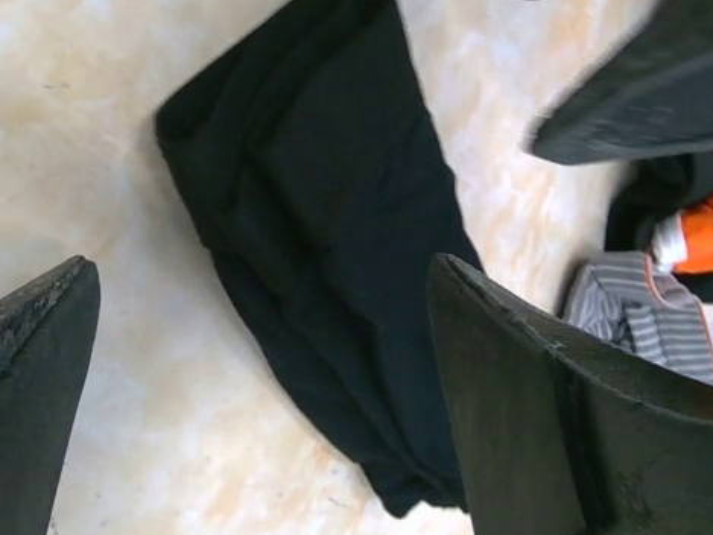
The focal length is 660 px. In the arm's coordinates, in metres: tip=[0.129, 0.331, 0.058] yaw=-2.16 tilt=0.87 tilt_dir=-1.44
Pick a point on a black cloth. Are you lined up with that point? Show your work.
Black cloth: pixel (300, 148)
Spot straight below the gripper: (151, 215)
Offset right in the image ≈ 0.025 m
Offset up in the image ≈ 0.022 m
Image right, in the arm's axes = (cos(yaw), sin(yaw)) = (cos(-2.16), sin(-2.16)) = (-0.556, -0.831)
Image up, in the arm's axes = (-sin(yaw), cos(yaw)) = (0.831, -0.556)
Move = offset right · image right + offset up · image up = 0.025 · (-0.556, -0.831) + 0.022 · (0.831, -0.556) = (0.004, -0.033) m
Target = tip + move = (0.129, 0.331) + (0.004, -0.033) = (0.133, 0.298) m
Length of the move = √(0.004² + (-0.033)²) = 0.033 m
Lined up (within 0.02 m)? 0.033 ≥ 0.02, so no
